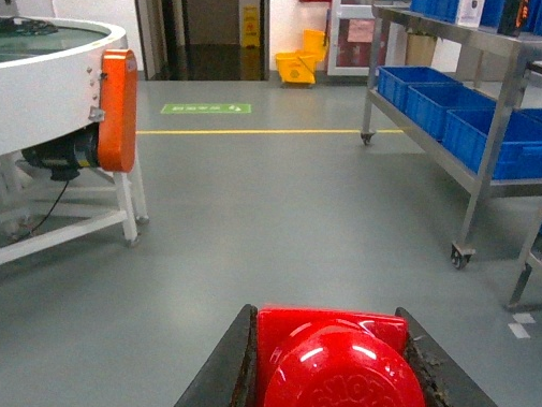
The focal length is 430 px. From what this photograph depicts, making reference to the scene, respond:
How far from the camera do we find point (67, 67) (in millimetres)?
1410

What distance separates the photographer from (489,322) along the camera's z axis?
153.4cm

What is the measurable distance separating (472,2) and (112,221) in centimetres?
182.6

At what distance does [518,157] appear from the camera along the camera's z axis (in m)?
1.636

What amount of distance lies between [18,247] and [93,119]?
57.5 centimetres

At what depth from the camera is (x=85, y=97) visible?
1.506 m

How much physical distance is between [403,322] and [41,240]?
1.853 meters

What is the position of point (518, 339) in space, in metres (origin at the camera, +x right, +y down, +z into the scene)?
(0.865, 0.477, 1.459)

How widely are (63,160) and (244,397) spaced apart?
1.728 metres

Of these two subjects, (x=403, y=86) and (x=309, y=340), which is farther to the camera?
(x=403, y=86)

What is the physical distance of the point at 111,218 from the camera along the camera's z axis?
6.088 ft

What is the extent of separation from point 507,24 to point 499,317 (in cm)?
108.1

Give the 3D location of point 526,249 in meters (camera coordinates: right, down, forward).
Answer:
(0.881, 0.160, 1.460)

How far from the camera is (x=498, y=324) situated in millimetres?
1523

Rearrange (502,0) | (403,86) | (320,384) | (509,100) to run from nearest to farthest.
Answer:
(320,384) < (509,100) < (502,0) < (403,86)

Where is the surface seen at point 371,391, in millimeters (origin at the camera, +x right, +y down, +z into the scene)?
(16, 29, 65)

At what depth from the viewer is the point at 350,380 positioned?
0.065 metres

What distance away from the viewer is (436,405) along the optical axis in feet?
0.212

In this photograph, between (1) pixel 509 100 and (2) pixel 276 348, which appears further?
(1) pixel 509 100

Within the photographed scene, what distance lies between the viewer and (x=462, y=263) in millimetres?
1799

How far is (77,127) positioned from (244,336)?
1583 mm

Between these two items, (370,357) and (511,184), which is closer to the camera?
(370,357)

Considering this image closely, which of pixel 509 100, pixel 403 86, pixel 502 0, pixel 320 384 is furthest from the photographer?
pixel 403 86
